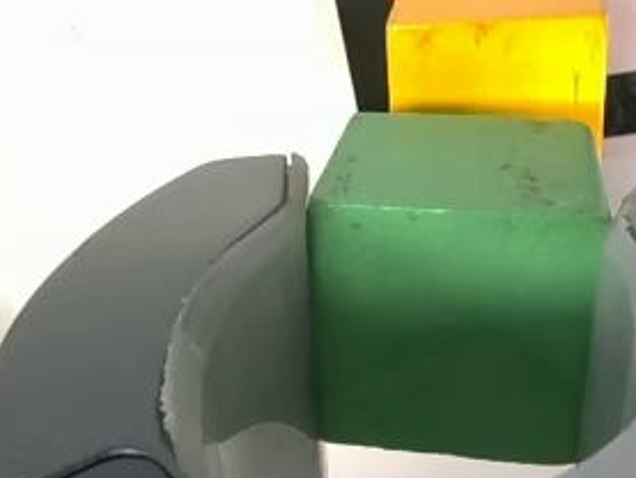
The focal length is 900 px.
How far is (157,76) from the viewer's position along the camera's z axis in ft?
0.86

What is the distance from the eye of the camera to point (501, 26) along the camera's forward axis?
0.16 m

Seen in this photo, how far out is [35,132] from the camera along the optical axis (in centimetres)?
27.8

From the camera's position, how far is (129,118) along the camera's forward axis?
0.891 ft

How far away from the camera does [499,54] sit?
0.16 m

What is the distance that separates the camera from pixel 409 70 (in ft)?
0.55

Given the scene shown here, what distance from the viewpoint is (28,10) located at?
0.26 meters

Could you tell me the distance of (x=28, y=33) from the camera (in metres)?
0.26

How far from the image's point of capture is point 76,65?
0.873ft
